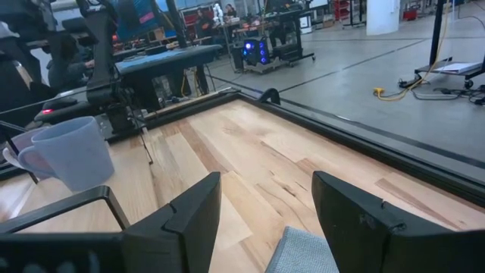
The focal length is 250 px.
Moving the blue-grey mug which way, left or right, would make it more off-centre in the picture? left
What sign is the blue-grey mug's horizontal offset from centre if rightward counts as positive, negative or positive? negative
Suppose a hand presses on the camera-view right side of the handle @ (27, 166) and shoves it sideways; will the handle go toward the gripper or away from the gripper? away from the gripper
Is the handle closer to the right or left edge of the photo? left
